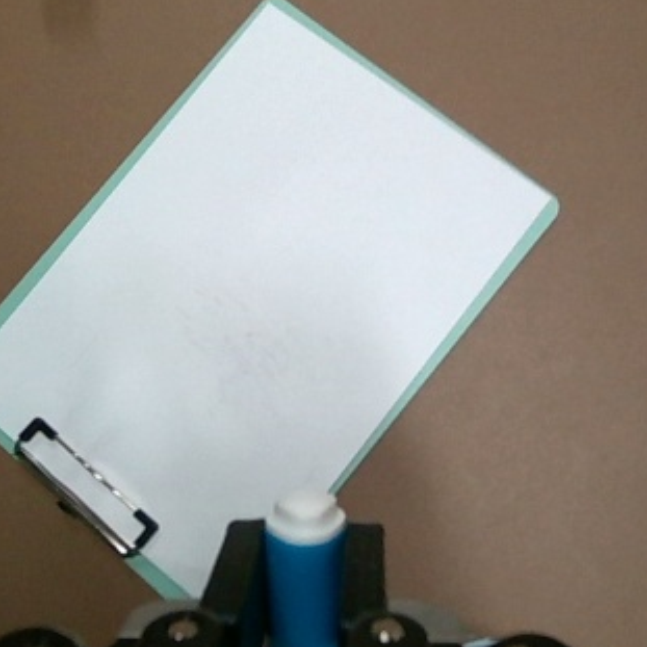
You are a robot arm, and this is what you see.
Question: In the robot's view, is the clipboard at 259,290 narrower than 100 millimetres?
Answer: no

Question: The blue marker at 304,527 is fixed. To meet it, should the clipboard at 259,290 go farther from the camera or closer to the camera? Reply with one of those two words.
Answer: closer

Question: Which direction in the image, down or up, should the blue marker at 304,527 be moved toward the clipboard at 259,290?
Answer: up

